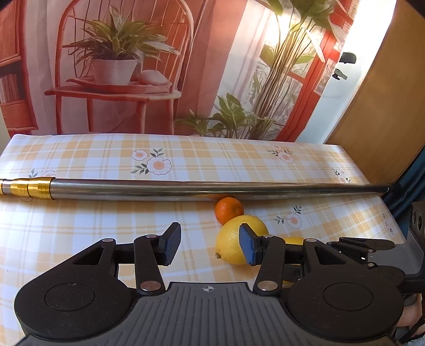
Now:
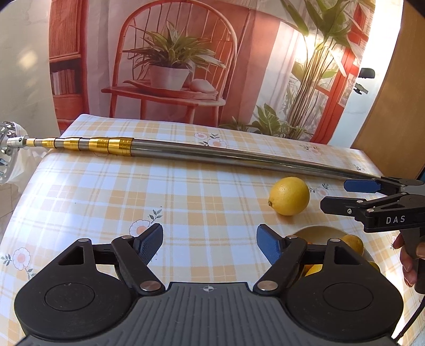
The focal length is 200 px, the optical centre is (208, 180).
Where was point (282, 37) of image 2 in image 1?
[249, 17]
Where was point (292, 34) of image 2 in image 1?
[262, 13]
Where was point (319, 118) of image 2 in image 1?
[291, 108]
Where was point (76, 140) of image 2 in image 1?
[0, 184]
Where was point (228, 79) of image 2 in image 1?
[184, 67]
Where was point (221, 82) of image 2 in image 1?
[175, 71]
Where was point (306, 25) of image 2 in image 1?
[280, 3]
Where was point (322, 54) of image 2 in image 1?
[298, 36]
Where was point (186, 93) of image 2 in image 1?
[135, 87]
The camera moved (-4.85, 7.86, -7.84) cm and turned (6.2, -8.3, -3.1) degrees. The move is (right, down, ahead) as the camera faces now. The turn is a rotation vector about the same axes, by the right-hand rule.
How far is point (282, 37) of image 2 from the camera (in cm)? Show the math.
Match in image 1: (249, 17)
Lens distortion: too large to triangulate
Estimated depth: about 50.6 cm
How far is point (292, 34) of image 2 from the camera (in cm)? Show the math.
Match in image 1: (262, 13)
Lens distortion: too large to triangulate
Estimated depth: about 49.4 cm
